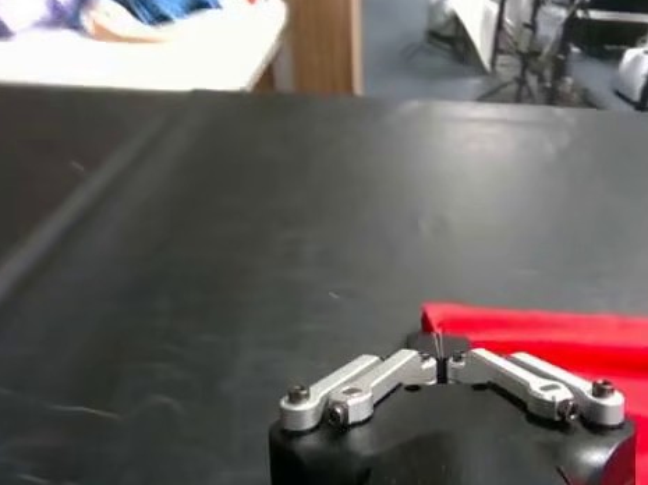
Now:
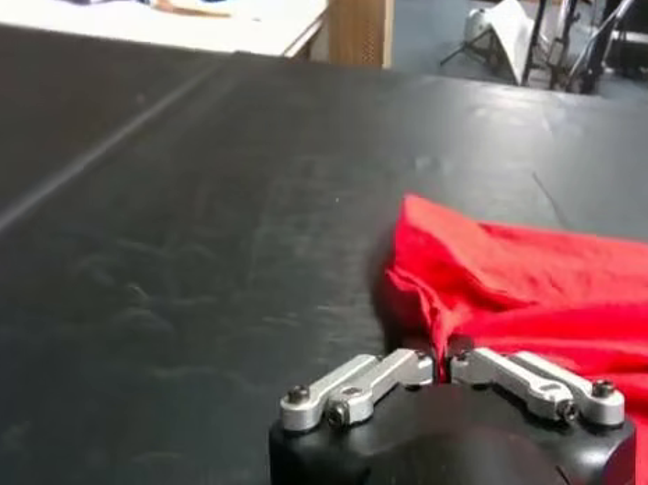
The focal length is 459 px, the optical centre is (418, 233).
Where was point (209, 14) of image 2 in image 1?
[155, 41]
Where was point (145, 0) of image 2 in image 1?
[78, 27]
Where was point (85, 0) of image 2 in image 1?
[6, 34]
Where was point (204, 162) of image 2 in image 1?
[163, 254]
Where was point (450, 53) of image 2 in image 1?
[415, 43]
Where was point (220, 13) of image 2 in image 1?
[168, 39]
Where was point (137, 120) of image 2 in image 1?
[76, 200]
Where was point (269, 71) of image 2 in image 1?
[231, 113]
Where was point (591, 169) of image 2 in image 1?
[611, 209]
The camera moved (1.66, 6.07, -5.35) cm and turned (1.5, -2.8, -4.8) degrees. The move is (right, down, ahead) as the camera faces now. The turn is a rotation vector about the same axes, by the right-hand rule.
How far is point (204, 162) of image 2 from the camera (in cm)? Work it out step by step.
Same point in image 1: (163, 254)
Lens distortion: small
Without the rotation = (163, 254) rotated by (-1.5, 2.8, 4.8) degrees = (190, 245)
Parallax in y = 245 - 162 = 83 px
Pixels from centre = 245 - 233 = 12 px
Depth = (focal length * move down - pixels from centre * move ahead) / parallax = (459 * 6.07 - 12 * (-5.35)) / 83 = (2786.13 - (-64.2)) / 83 = 2850.33 / 83 = 34.3 cm
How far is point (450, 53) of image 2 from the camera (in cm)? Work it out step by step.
Same point in image 1: (415, 43)
Lens distortion: small
Without the rotation = (415, 43) rotated by (-1.5, 2.8, 4.8) degrees = (453, 58)
Parallax in y = 58 - 53 = 5 px, too small to triangulate
Depth ~ 345.8 cm
